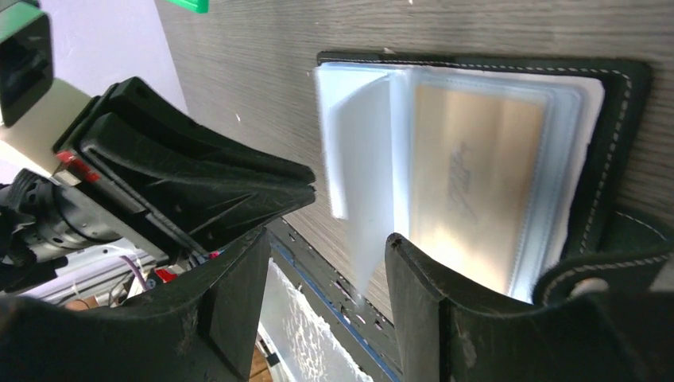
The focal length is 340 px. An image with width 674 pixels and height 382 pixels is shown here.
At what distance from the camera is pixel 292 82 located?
25.6 centimetres

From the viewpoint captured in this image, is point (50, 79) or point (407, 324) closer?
point (407, 324)

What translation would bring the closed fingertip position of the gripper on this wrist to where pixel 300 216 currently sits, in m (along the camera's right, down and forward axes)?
(-0.030, 0.004, 0.198)

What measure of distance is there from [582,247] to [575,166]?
0.096 feet

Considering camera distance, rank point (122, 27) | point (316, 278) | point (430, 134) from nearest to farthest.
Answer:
point (430, 134), point (316, 278), point (122, 27)

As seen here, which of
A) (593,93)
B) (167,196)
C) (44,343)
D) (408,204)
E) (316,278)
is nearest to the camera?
(44,343)

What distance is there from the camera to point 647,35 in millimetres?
85

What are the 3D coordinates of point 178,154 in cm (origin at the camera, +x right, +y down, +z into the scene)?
(-8.6, -2.2, 19.0)

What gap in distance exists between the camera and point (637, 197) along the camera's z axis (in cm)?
9.8

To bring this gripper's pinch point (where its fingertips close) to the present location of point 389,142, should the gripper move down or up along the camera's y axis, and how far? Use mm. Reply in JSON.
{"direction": "up", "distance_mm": 44}

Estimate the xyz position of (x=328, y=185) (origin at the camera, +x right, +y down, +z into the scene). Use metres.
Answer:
(-0.003, -0.008, 0.267)

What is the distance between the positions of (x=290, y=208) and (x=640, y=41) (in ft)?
0.570

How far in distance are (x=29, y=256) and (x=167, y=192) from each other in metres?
0.114

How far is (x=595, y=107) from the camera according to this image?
0.093 metres

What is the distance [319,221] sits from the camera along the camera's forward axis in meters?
0.308

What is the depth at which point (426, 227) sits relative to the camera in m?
0.168

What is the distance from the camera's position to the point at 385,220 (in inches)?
7.82

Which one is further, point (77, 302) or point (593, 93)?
point (77, 302)

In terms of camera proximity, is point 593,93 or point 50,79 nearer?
point 593,93

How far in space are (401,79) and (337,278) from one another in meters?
0.217

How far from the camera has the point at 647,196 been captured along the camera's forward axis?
9.6 cm

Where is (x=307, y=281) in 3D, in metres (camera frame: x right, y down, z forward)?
(-0.028, 0.098, 0.394)

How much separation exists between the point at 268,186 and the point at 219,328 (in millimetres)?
126

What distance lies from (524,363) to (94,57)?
77.6 centimetres

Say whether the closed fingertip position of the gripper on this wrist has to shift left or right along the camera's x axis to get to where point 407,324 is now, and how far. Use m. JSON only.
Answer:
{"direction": "right", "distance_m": 0.026}

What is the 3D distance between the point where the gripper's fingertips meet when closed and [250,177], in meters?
0.075

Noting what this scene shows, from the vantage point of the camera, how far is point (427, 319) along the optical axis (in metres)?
0.083
